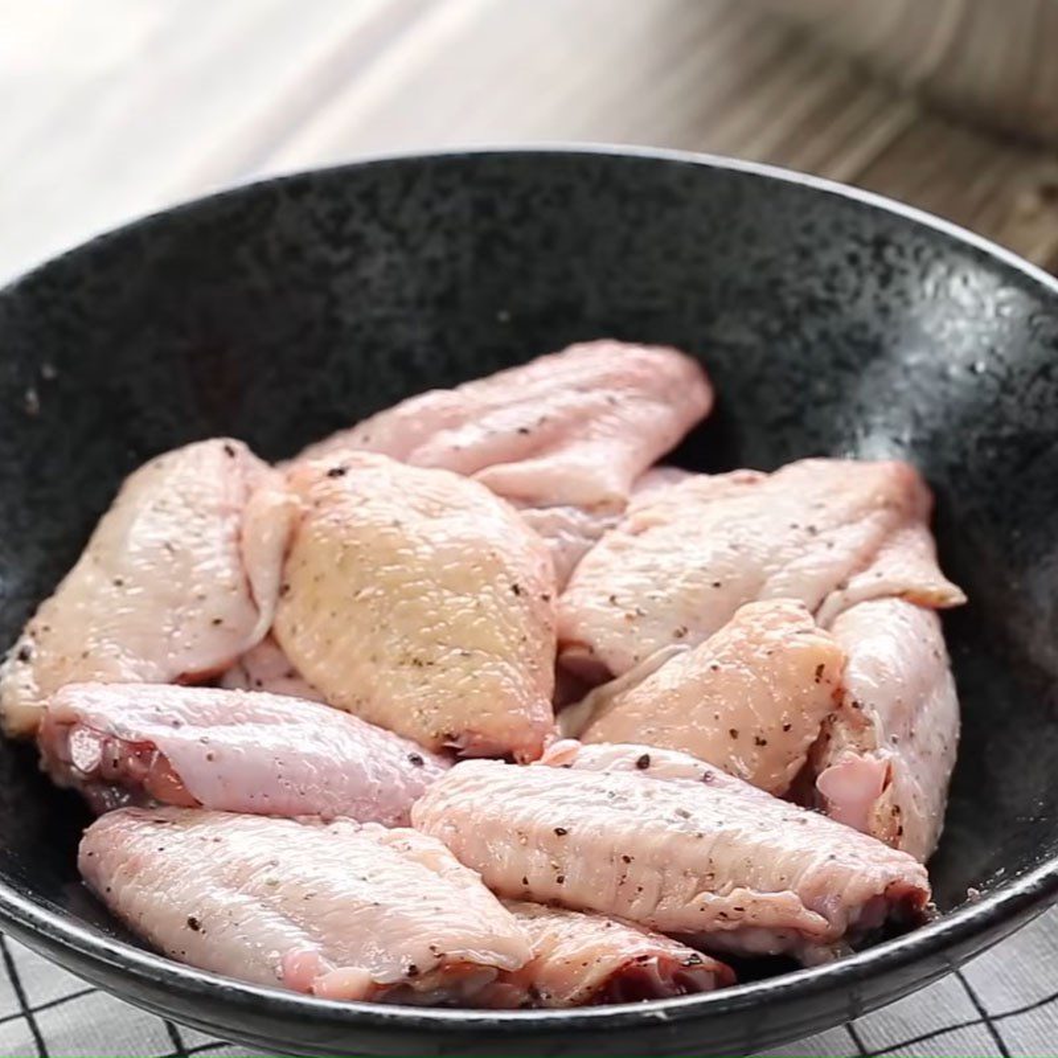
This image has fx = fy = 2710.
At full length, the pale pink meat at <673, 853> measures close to 9.0cm.
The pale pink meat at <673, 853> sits 46.6cm from the camera.
